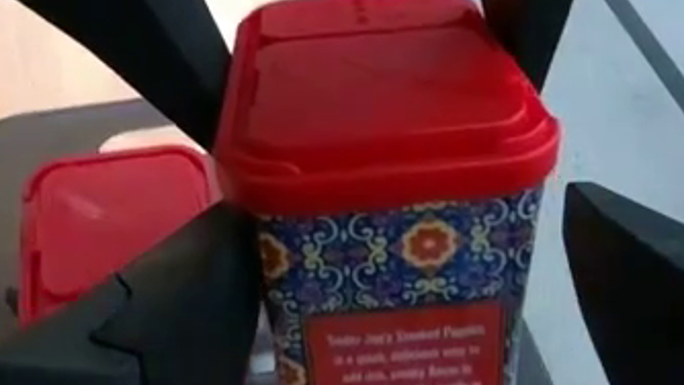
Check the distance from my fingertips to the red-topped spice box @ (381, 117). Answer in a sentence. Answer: The gap is 2.8 centimeters.
